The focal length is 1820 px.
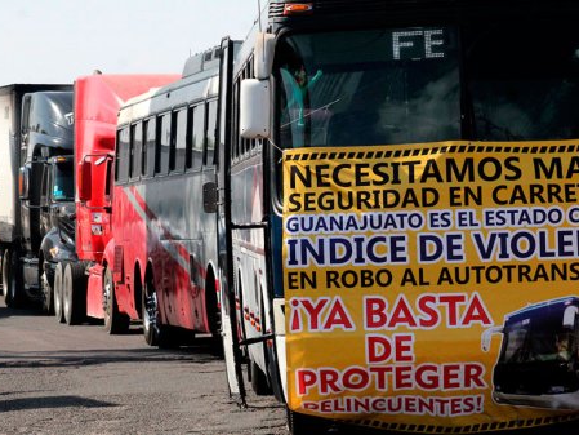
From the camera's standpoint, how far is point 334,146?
10724mm

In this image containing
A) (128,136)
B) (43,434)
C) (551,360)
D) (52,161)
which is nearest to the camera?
(551,360)

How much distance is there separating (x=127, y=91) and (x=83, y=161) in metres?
1.21

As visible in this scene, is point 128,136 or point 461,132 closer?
point 461,132

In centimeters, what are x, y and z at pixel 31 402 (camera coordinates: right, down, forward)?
(-210, 150, 1483)

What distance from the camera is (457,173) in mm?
10631

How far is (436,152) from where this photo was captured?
10648mm

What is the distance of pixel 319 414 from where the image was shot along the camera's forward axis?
10468 millimetres

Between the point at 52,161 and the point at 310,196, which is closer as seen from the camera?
the point at 310,196

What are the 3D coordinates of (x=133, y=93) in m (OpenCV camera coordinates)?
(-2.26, -1.79, 26.29)

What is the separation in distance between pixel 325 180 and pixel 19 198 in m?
22.7

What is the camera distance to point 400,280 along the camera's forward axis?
1055 cm

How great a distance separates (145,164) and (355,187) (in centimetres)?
1192

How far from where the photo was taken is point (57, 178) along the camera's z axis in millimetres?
29713

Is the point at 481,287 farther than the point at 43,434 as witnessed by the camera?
No

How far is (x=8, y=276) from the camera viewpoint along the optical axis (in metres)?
33.8

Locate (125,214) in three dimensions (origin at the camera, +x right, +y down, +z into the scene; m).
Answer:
(-2.13, -0.03, 23.62)

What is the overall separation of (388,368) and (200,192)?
900cm

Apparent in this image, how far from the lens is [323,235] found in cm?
1056

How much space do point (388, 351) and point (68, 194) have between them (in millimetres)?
19704

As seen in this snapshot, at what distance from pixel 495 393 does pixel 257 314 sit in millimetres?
2471

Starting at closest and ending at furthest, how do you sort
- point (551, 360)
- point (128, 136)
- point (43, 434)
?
point (551, 360) → point (43, 434) → point (128, 136)

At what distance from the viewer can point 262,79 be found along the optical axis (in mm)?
10682
